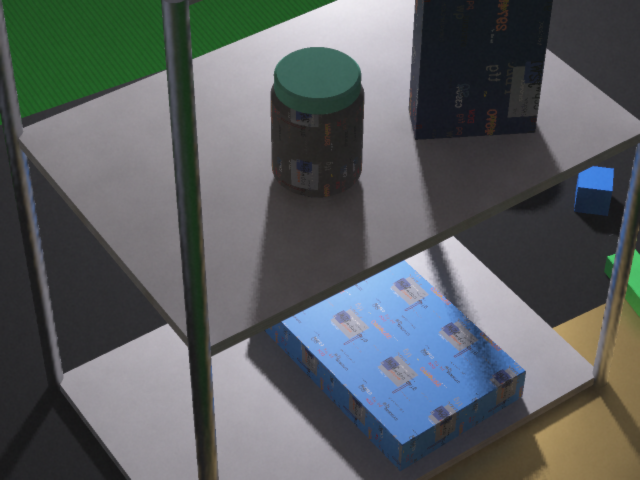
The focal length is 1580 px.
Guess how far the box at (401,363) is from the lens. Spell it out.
one hundred thirty-nine centimetres
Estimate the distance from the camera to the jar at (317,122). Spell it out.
one hundred eleven centimetres
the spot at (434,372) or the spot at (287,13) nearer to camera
the spot at (434,372)
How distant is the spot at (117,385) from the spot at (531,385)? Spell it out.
thirty-seven centimetres
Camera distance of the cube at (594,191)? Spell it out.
one hundred fifty-eight centimetres
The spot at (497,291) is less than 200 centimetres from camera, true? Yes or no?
yes
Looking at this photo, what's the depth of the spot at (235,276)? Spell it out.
one hundred eleven centimetres
